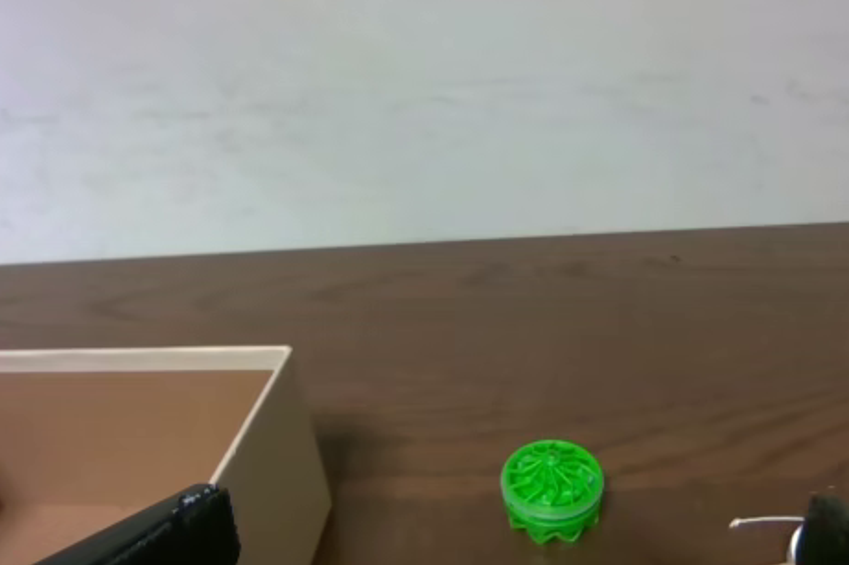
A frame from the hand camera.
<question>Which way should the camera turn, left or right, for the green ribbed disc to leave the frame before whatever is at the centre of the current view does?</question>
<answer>Left.</answer>
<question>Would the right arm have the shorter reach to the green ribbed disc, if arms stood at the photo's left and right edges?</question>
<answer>Yes.</answer>
